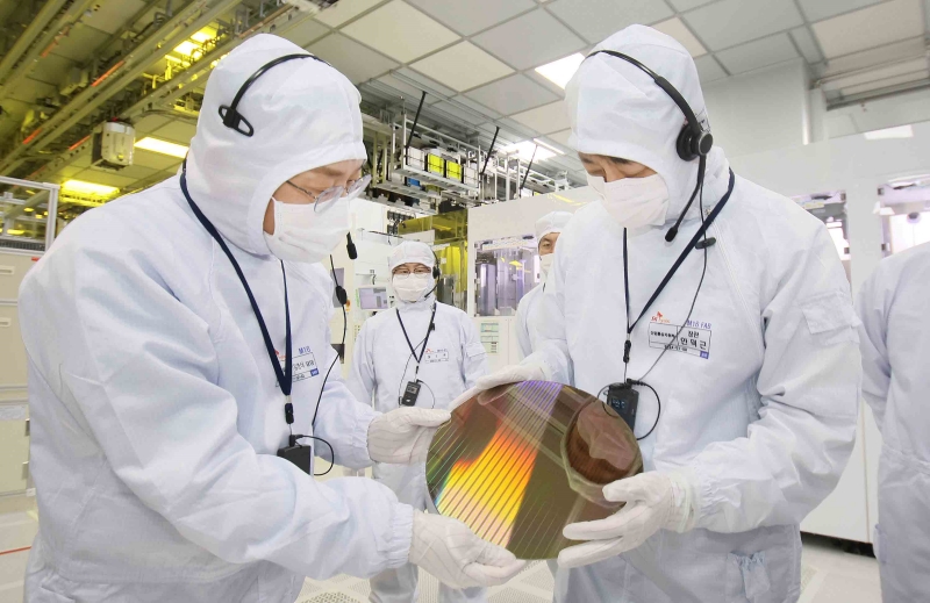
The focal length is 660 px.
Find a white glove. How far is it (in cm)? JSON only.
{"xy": [634, 517], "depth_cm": 77.3}
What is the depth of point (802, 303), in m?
0.854
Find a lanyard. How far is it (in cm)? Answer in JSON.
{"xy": [258, 313], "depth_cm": 90.2}
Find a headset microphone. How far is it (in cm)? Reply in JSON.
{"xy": [691, 200], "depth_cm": 96.5}
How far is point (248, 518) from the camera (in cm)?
72.6
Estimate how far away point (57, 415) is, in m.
0.794
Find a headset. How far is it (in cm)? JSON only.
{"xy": [687, 136], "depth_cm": 93.6}
